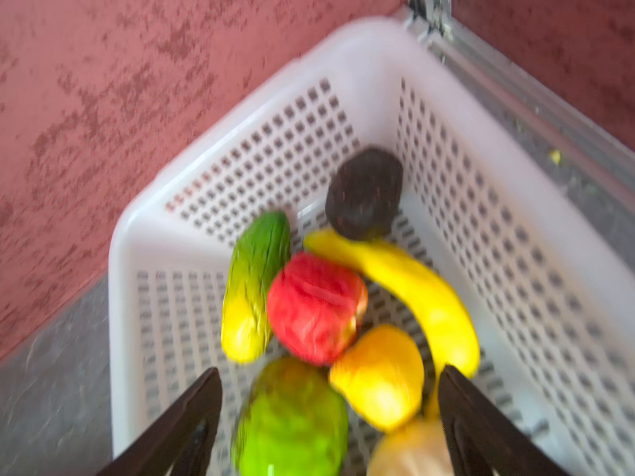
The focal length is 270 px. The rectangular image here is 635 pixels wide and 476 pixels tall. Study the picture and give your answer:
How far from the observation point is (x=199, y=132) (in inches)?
12.69

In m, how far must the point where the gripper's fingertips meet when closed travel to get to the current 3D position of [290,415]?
0.082

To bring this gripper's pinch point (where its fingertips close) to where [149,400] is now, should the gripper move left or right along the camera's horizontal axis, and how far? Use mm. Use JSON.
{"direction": "left", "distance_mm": 114}

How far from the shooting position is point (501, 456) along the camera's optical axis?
0.062 meters

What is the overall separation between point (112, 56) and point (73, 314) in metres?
0.360

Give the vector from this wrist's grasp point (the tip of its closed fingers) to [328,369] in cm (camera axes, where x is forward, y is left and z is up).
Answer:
(9.5, -0.6, -3.8)

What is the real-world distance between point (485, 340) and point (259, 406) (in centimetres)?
15.6

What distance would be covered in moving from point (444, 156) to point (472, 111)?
3.2 cm

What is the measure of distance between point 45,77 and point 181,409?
0.292 meters

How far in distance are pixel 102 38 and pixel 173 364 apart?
252mm

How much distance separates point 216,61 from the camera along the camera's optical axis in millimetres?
271

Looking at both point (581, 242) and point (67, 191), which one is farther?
point (67, 191)

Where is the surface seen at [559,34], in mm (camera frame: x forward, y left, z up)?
(209, -200, 157)

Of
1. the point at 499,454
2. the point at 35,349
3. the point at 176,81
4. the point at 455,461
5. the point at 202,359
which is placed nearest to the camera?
the point at 499,454

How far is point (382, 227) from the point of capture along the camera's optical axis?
182 mm

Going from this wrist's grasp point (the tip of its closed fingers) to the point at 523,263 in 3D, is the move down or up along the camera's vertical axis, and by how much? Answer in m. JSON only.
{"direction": "up", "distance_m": 0.037}

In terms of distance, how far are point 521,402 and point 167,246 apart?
28.8cm

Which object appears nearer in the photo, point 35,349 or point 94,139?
point 94,139

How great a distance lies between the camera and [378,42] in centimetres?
15.9

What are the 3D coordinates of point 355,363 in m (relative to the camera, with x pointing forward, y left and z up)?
(0.172, -0.024, -0.075)

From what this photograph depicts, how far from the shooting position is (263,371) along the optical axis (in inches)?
7.41

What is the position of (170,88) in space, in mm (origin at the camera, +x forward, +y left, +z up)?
(271, 147, 142)

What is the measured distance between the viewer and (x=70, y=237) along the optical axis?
1.183 feet

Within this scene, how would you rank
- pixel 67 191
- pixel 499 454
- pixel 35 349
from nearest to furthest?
pixel 499 454 < pixel 67 191 < pixel 35 349

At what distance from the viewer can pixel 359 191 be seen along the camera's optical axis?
0.171 m

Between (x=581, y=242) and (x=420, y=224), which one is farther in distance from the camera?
(x=420, y=224)

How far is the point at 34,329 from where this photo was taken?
0.446m
